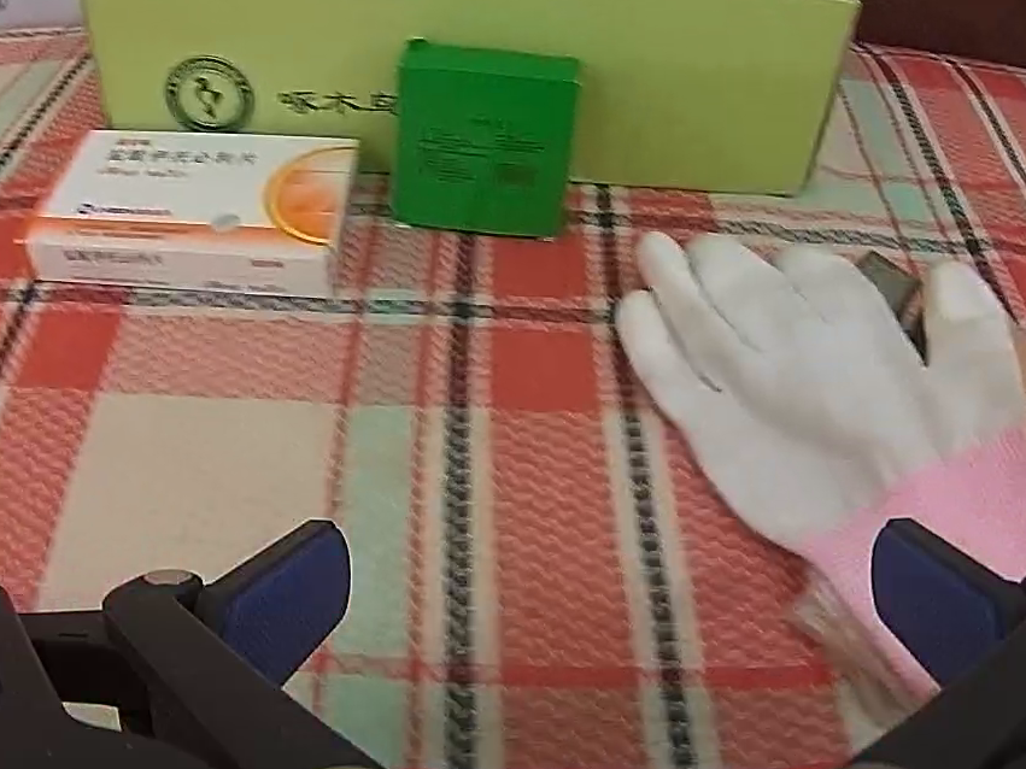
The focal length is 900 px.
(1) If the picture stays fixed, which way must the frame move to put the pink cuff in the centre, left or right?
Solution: right
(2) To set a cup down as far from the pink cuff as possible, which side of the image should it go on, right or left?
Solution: left
